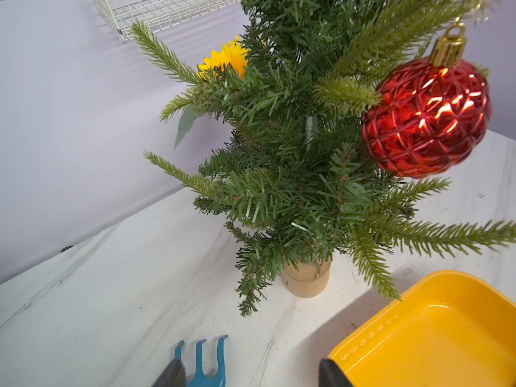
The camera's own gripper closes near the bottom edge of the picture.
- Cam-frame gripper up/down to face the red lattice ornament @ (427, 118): Up.
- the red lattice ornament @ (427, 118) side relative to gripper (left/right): Right.
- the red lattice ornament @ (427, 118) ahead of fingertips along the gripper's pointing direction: 0.07 m.
